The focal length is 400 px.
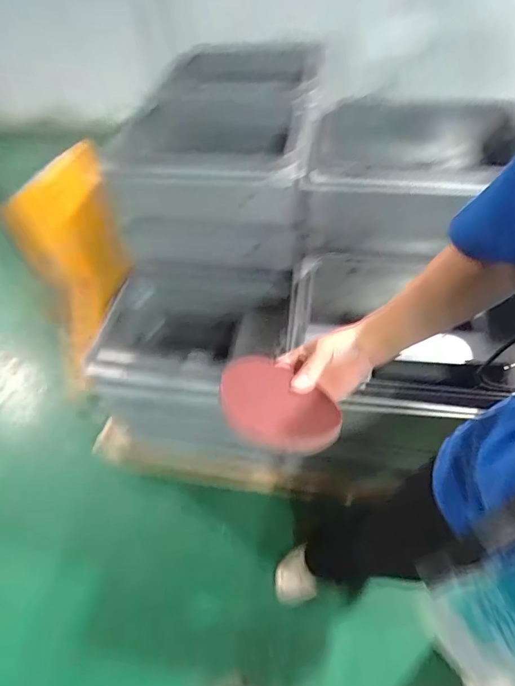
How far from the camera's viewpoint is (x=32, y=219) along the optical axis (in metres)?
1.159

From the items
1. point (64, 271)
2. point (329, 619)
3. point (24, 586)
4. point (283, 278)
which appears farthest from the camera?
point (24, 586)

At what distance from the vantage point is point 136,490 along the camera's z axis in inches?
55.32

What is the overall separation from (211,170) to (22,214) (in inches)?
26.12

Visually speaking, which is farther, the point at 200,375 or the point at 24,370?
the point at 24,370

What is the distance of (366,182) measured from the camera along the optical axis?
0.780 meters

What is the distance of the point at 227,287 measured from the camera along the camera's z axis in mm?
1040

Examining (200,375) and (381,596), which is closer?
(200,375)

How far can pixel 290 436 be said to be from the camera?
33.7 centimetres

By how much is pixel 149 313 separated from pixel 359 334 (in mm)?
796

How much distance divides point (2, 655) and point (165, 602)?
0.489 m

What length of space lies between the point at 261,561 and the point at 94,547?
622 mm

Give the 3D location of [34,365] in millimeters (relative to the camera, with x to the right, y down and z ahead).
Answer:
(-807, 81, 1442)

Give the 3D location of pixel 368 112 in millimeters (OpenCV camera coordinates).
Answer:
(277, -577, 995)

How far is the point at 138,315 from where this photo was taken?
109.1 cm

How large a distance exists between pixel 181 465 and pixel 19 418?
699 mm

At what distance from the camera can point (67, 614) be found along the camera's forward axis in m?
1.284

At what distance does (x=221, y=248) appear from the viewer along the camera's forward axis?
957mm

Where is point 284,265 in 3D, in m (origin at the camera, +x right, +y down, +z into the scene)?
(0.066, -0.192, 0.988)

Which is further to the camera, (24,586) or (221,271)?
(24,586)

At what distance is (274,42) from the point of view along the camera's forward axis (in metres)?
1.364

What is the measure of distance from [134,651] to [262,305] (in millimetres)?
1176

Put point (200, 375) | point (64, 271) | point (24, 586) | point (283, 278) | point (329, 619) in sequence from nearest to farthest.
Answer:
point (200, 375) < point (283, 278) < point (329, 619) < point (64, 271) < point (24, 586)
